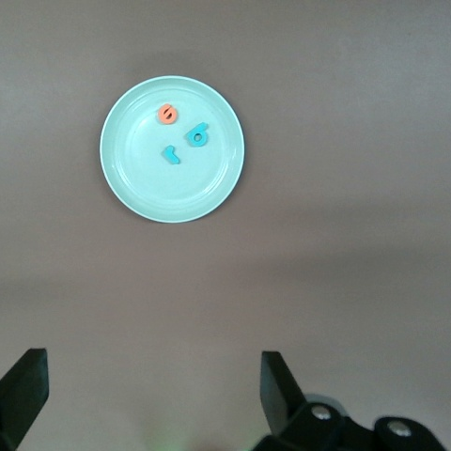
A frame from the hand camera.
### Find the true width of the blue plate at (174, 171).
7.8 inches

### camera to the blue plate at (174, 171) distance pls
20.8 inches

